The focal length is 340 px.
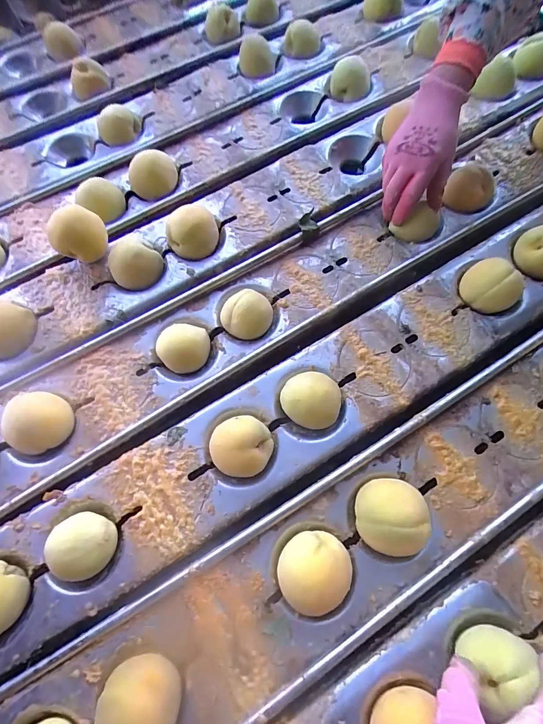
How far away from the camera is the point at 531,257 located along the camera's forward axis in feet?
1.447

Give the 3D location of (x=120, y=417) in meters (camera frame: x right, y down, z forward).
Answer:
(-0.176, 0.065, 0.403)

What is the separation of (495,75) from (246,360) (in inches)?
23.56

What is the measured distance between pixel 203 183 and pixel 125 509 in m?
0.455

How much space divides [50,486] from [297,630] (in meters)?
0.293

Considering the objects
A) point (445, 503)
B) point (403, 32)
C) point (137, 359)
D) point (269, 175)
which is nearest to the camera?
point (445, 503)

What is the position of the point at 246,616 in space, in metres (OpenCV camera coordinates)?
(-0.024, 0.242, 0.327)

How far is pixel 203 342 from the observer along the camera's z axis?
419 millimetres

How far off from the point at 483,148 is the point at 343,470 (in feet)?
1.718

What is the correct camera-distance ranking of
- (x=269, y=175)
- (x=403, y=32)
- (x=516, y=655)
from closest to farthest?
1. (x=516, y=655)
2. (x=269, y=175)
3. (x=403, y=32)

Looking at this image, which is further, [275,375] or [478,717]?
[275,375]

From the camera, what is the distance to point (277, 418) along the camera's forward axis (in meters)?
0.405

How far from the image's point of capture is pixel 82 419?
0.404 meters

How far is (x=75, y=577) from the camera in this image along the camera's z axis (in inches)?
12.88

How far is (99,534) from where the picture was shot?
13.31 inches

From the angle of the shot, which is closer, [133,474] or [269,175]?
[133,474]

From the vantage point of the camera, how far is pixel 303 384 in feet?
1.264

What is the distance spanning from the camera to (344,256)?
480 mm

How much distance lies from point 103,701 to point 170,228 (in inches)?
19.82

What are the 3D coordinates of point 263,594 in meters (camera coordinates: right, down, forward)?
(-0.008, 0.225, 0.334)

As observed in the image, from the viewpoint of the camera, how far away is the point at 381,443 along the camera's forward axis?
372mm

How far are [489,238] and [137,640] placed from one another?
24.42 inches

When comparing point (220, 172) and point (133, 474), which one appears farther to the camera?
point (220, 172)
